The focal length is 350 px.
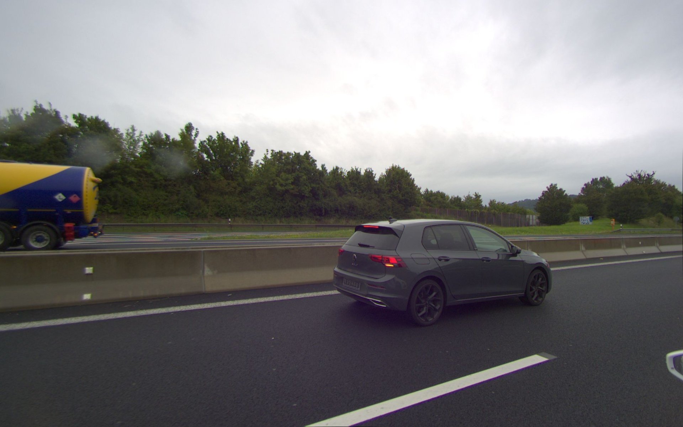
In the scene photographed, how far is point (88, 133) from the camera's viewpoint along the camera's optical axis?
36.5m

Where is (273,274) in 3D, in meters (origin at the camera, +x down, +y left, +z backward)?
(1.19, 1.49, -7.39)

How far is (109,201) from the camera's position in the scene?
14463 mm

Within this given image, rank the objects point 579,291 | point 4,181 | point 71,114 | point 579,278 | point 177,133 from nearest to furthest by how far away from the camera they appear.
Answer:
point 579,291 < point 579,278 < point 4,181 < point 71,114 < point 177,133

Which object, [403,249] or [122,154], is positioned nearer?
[403,249]

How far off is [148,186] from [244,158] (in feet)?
43.5

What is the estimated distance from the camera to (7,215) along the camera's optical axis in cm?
1315

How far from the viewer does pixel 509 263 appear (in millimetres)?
5883

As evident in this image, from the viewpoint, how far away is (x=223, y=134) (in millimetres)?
46564

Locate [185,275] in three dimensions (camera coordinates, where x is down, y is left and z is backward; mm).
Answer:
(1068, 2983, -6574)

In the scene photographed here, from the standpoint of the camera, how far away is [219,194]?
4362cm

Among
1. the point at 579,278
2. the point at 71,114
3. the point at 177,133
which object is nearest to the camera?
the point at 579,278

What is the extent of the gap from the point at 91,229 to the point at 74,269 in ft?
33.4

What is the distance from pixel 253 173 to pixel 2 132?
2592 cm

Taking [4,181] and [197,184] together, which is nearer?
[4,181]

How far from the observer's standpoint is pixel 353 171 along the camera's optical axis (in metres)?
63.6

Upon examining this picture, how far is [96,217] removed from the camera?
47.8ft

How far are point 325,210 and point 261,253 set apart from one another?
48328mm

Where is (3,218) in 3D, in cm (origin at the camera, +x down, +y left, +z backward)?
(9, 1273, -1307)

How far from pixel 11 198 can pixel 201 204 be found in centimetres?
3018

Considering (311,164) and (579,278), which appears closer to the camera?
(579,278)

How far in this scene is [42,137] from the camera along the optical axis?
32602 mm

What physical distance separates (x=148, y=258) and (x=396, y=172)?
6396 cm
